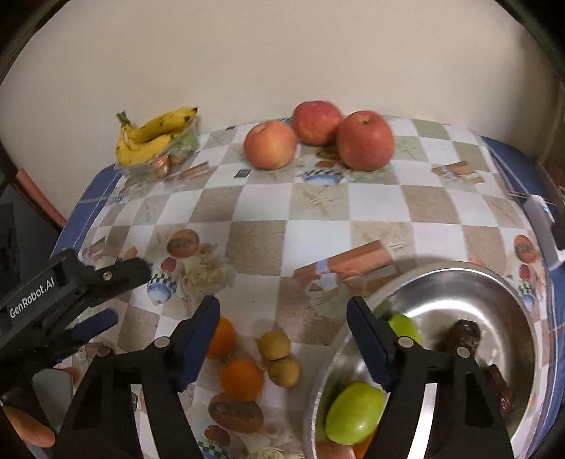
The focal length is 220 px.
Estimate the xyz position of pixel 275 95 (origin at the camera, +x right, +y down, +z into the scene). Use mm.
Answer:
(-11, -270, 331)

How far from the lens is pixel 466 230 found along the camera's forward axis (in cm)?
17.4

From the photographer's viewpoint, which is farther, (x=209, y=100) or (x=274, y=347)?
(x=209, y=100)

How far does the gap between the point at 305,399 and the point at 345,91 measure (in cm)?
43.5

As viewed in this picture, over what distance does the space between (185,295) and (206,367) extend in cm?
8.3

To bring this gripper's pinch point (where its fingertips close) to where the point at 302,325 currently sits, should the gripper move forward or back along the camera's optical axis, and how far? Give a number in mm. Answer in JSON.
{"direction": "forward", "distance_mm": 50}

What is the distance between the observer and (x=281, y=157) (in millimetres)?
265

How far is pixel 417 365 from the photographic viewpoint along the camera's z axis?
0.185 ft

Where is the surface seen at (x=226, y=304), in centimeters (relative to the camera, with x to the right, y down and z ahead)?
(-5.4, 6.1, 20.3)

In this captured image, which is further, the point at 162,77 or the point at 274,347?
the point at 162,77

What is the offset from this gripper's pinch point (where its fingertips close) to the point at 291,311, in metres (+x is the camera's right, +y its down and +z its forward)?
(0.008, 0.025, 0.059)

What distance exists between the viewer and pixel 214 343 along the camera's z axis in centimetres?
15.6

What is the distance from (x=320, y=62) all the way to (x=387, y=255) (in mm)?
324

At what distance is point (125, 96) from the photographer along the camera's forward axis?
12.44 inches

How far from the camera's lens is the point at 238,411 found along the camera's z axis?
146 mm

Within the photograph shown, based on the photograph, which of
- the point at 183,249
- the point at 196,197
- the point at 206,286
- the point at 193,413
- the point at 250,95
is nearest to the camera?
the point at 193,413

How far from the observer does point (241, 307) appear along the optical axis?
19.9 centimetres

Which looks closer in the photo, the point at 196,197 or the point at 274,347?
the point at 274,347

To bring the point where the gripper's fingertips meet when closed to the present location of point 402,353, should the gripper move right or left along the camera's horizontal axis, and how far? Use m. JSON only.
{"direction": "right", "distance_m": 0.045}

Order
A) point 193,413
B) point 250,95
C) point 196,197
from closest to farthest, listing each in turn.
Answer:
point 193,413, point 196,197, point 250,95

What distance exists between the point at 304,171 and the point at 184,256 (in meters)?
0.188

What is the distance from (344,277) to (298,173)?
152mm

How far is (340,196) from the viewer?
23.5cm

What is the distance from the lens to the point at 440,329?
0.470 ft

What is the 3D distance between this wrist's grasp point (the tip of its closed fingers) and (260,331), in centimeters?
7.2

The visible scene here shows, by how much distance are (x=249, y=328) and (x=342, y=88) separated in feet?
1.280

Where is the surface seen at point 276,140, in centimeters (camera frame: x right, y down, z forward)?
(-0.6, -12.8, 25.1)
